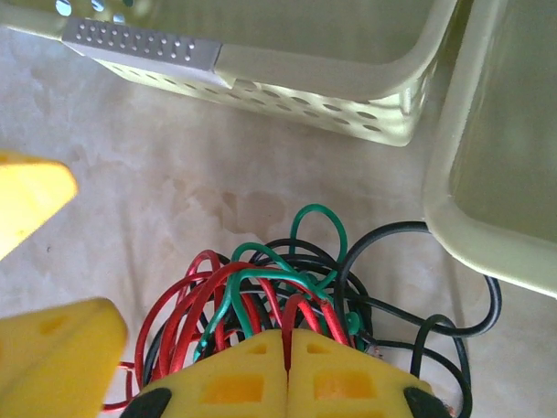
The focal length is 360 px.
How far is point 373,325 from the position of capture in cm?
16.3

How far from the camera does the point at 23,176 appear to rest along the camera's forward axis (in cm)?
14.9

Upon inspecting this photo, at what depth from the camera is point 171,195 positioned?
0.716ft

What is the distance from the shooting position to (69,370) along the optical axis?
0.07m

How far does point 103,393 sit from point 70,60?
0.28m

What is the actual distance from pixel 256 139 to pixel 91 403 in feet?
0.50

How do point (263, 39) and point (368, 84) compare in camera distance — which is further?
point (263, 39)

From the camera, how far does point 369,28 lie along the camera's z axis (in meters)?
0.19

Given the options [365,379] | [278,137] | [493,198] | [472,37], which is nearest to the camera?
[365,379]

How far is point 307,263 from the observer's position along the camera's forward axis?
15.4 cm

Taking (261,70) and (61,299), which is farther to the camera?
(61,299)

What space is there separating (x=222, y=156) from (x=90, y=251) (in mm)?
111

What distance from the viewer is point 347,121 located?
0.16 m

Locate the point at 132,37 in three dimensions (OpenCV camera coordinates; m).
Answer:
(-0.054, -0.063, 0.133)

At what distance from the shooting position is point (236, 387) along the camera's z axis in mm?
71

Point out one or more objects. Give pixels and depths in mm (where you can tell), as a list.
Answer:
- cables (263,288)
- yellow basket (309,82): 104 mm

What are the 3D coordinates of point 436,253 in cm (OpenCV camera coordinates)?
(7.0, 2.0, 15.8)

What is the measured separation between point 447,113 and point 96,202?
22.4 cm
